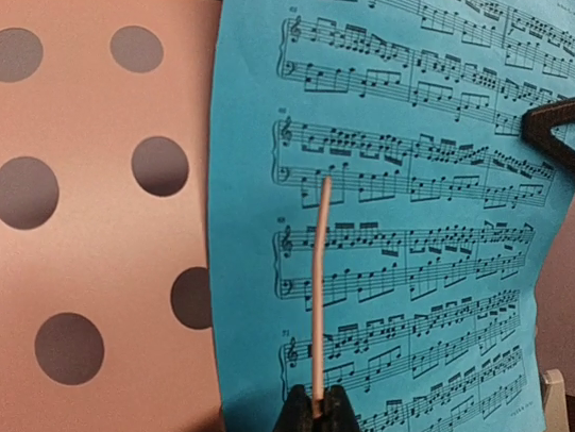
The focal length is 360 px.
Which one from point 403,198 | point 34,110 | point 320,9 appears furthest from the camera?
point 403,198

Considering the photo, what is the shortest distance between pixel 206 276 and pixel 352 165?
0.218ft

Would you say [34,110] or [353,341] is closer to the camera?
[34,110]

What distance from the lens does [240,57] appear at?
113mm

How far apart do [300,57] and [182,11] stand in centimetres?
4.8

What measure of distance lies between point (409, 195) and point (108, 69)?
0.408 feet

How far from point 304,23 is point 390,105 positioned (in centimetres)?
4.7

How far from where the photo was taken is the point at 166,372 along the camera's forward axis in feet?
0.316

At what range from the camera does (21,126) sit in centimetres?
8.2

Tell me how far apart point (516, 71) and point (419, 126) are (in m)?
0.067

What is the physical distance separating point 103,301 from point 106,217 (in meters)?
0.023

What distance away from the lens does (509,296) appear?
0.604ft

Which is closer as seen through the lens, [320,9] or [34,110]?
[34,110]

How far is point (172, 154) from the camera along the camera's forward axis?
0.107 meters

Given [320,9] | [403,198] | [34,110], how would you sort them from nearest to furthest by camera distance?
[34,110] → [320,9] → [403,198]

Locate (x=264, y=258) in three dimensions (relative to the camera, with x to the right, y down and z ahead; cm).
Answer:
(-0.8, 1.4, 11.8)

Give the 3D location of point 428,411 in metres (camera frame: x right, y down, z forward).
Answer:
(0.066, 0.093, 0.144)

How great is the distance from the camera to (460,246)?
0.161 metres

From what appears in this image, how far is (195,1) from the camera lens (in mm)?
116

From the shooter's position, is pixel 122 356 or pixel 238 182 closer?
pixel 122 356

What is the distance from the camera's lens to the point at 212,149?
0.114 meters

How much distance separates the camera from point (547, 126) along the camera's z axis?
148 millimetres

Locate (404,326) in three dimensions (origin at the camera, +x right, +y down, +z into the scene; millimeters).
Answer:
(50, 48, 145)
